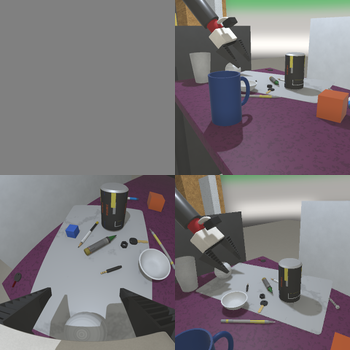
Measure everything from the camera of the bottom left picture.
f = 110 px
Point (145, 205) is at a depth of 35.5 centimetres.
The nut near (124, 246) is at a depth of 24.8 centimetres.
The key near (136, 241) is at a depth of 25.9 centimetres.
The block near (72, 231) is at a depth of 27.0 centimetres.
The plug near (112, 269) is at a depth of 22.3 centimetres.
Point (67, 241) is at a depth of 28.9 centimetres.
